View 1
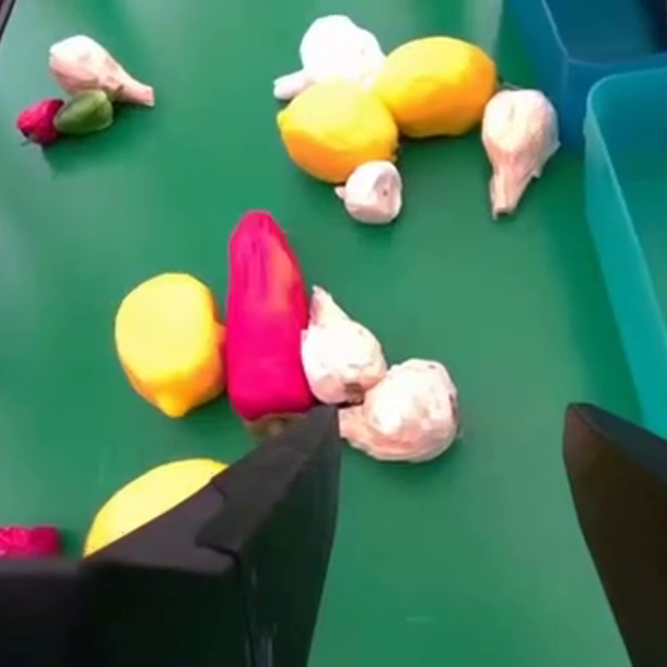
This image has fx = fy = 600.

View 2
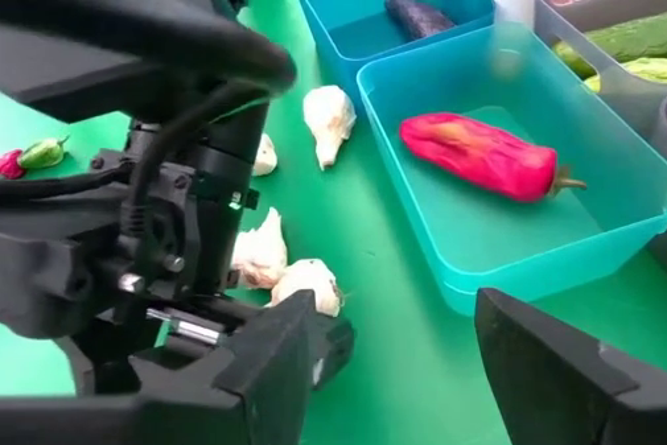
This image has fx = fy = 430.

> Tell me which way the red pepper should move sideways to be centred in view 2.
left
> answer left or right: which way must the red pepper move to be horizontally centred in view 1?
right
